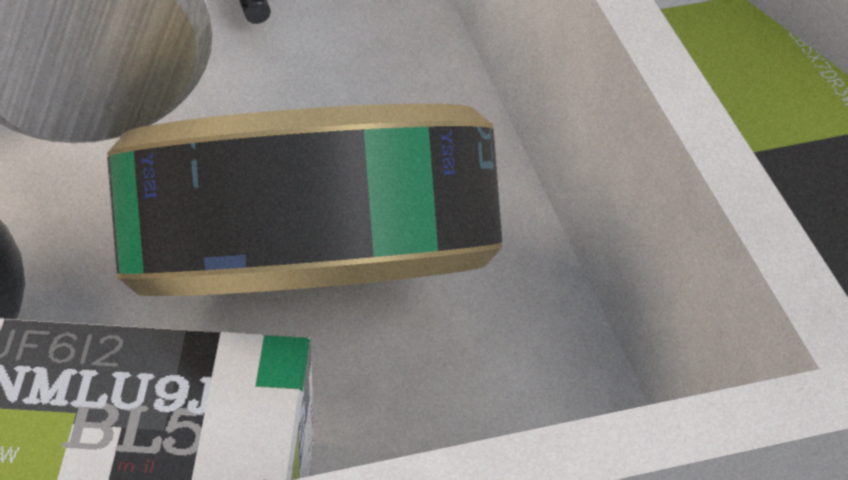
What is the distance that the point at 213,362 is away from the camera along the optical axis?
28.4 cm

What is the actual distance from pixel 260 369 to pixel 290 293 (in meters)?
0.07

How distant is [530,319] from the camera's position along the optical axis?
0.34 m

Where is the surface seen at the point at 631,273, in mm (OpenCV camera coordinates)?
(48, 8, 324)

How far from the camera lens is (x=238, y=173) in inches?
10.73

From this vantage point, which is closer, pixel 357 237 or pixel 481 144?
pixel 357 237

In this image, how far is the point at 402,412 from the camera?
0.32 metres

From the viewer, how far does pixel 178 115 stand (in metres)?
0.39

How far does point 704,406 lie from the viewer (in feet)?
0.78

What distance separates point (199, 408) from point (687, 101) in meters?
0.12

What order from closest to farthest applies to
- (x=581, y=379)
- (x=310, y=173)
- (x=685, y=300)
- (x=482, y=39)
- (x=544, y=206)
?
(x=310, y=173) < (x=685, y=300) < (x=581, y=379) < (x=544, y=206) < (x=482, y=39)

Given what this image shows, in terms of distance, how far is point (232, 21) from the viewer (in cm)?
42.3

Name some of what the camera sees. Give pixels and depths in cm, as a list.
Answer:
- can (304,198): 27.2 cm

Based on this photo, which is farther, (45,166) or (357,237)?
(45,166)

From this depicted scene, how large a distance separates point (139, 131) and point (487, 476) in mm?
112

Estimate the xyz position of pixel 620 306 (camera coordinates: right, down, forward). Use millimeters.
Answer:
(47, 16, 335)

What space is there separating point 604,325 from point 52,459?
0.458 ft

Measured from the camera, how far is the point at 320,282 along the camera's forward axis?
0.28 meters
